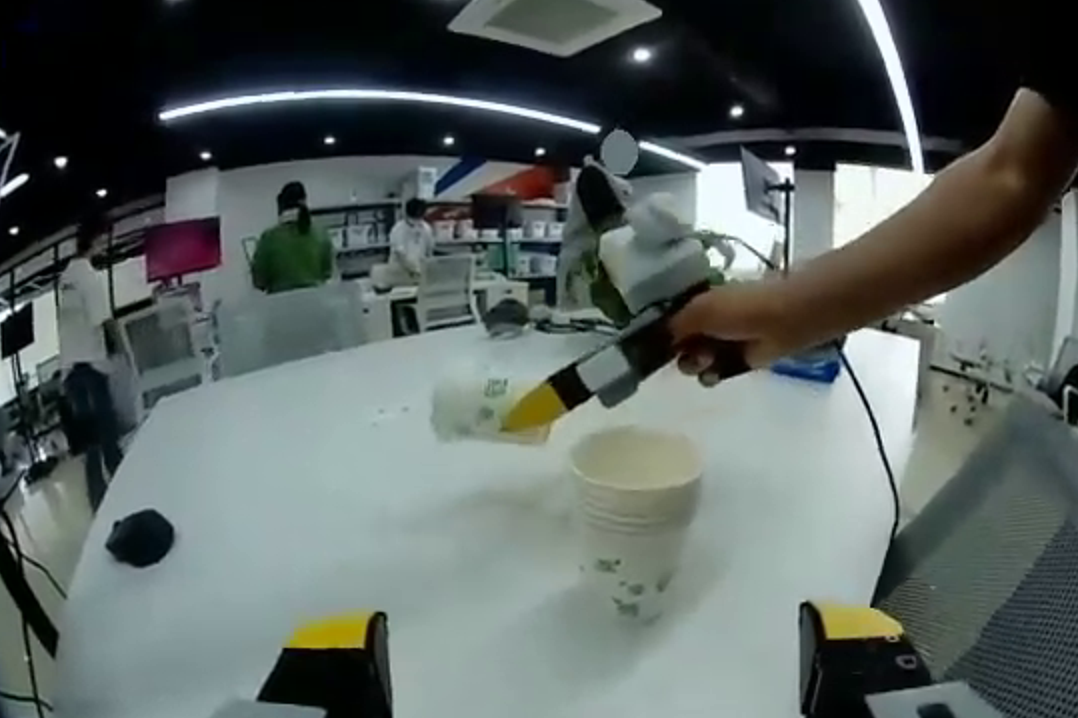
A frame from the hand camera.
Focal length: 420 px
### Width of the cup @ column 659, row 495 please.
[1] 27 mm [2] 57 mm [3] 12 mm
[2]

